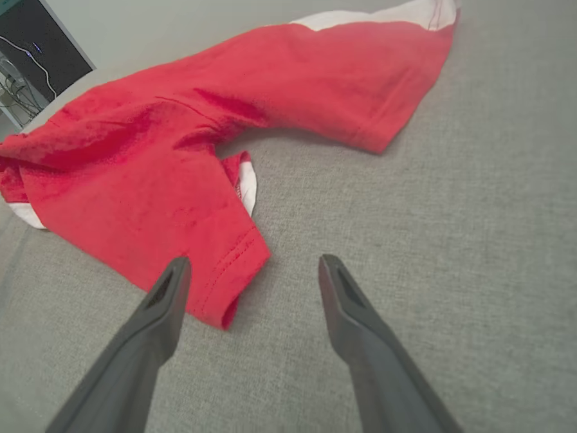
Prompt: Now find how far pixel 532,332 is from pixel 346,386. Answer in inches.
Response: They're about 2.7 in apart.

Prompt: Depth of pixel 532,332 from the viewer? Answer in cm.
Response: The depth is 11.7 cm.

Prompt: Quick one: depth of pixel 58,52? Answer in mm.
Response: It's roughly 1463 mm from the lens.

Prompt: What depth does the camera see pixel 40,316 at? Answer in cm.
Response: Close to 20.4 cm.

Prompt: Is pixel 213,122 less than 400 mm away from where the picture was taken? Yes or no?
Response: Yes

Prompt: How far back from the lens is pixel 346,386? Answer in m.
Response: Somewhere near 0.125 m.

